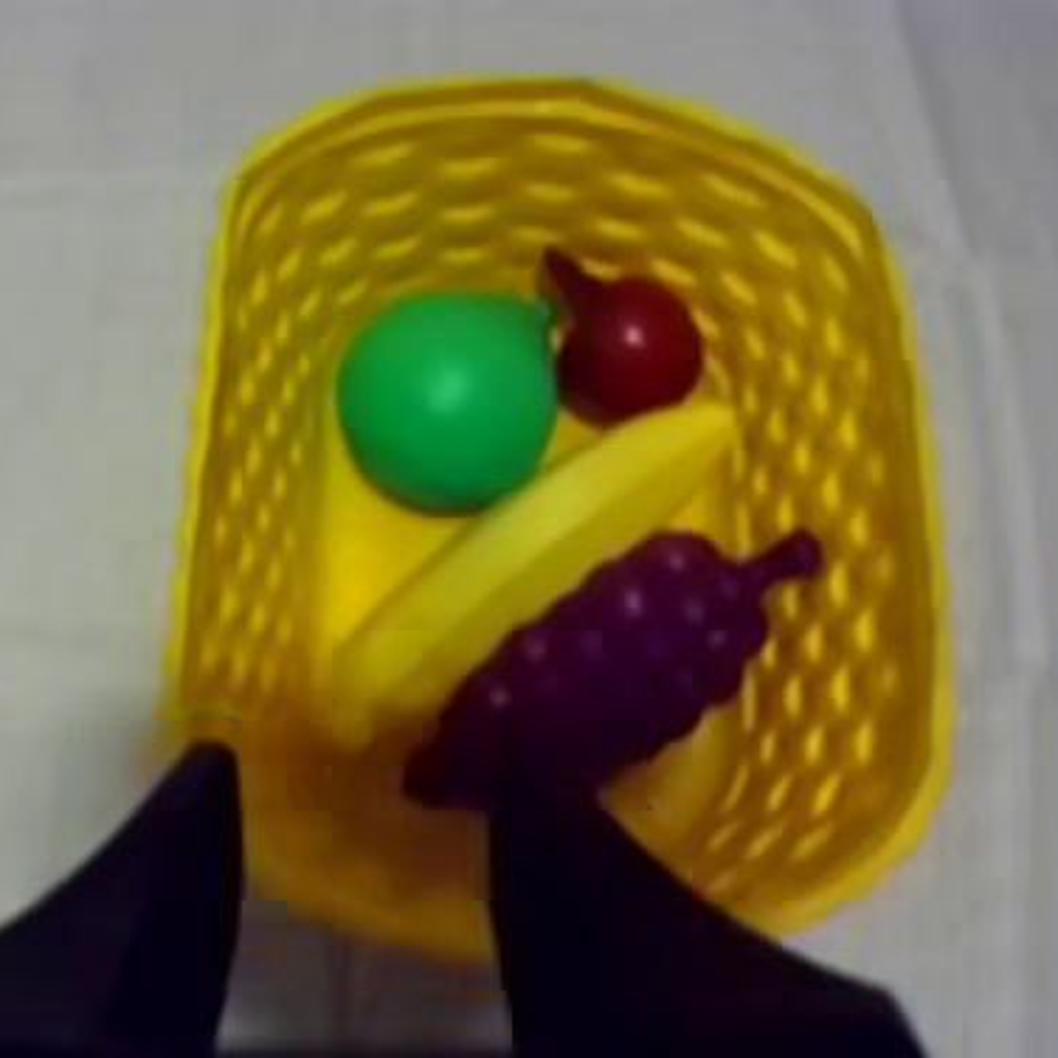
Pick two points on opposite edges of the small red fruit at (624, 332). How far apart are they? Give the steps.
True size ~ 4.2 cm
Opposite edges: (563, 340), (694, 323)
Apparent size = sqrt((694 - 563)**2 + (340 - 323)**2) = 132 px
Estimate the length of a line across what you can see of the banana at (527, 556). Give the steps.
True size ~ 14.2 cm
Opposite edges: (332, 713), (717, 406)
Apparent size = sqrt((717 - 332)**2 + (713 - 406)**2) = 492 px
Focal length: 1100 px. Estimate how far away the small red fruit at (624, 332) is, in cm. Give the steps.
Depth = focal length * true size / apparent size = 1100 * 4.2 / 132 = 35.0 cm
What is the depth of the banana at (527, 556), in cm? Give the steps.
Depth = focal length * true size / apparent size = 1100 * 14.2 / 492 = 31.7 cm
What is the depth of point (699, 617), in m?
0.28
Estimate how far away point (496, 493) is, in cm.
32.0
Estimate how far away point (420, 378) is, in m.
0.30
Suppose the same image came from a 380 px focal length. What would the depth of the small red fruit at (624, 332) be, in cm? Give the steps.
Depth = focal length * true size / apparent size = 380 * 4.2 / 132 = 12.1 cm
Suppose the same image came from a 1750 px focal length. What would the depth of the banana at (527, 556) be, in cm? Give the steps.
Depth = focal length * true size / apparent size = 1750 * 14.2 / 492 = 50.5 cm
